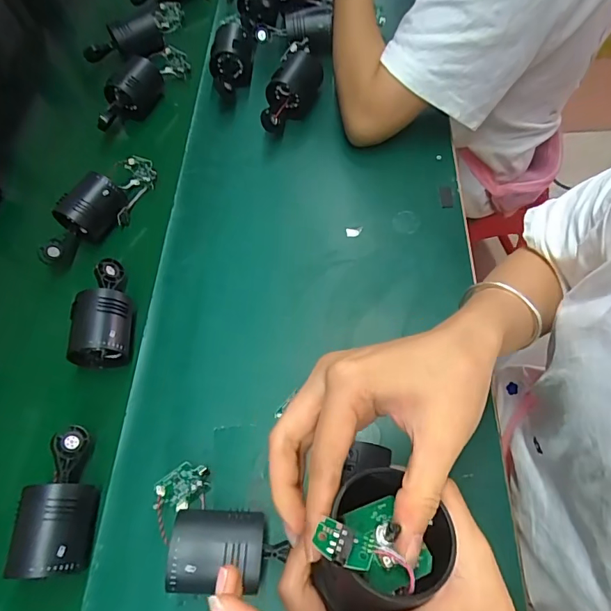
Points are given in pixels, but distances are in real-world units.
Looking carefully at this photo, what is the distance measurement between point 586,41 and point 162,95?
22.50 inches

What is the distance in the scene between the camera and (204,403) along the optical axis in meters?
0.43

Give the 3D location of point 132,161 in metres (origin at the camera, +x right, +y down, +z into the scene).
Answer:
(-0.224, -0.187, 0.572)

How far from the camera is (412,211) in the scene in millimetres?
506

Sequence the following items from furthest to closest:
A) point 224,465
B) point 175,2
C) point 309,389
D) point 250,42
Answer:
1. point 175,2
2. point 250,42
3. point 224,465
4. point 309,389

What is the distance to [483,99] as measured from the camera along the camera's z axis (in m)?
0.51

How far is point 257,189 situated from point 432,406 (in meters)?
0.42

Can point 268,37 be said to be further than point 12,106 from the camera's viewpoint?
No

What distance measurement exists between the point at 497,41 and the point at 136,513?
58.2 centimetres

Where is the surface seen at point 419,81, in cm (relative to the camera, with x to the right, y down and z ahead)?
(12.6, -24.7, 48.1)

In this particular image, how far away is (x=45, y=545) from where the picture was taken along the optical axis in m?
0.34

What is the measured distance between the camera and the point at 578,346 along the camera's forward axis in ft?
0.86

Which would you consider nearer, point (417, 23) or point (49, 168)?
point (417, 23)

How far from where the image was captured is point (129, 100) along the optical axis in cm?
62.8

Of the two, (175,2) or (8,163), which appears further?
(8,163)

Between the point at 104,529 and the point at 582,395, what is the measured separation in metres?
0.38

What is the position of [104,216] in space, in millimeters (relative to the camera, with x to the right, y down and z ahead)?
(-239, -106, 526)

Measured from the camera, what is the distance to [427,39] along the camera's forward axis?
467 millimetres

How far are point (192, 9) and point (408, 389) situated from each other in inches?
34.19

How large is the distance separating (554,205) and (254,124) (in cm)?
39.5

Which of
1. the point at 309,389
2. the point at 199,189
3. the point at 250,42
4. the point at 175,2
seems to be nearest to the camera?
the point at 309,389

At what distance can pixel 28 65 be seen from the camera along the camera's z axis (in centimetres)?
100.2

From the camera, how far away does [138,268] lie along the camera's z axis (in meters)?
0.58
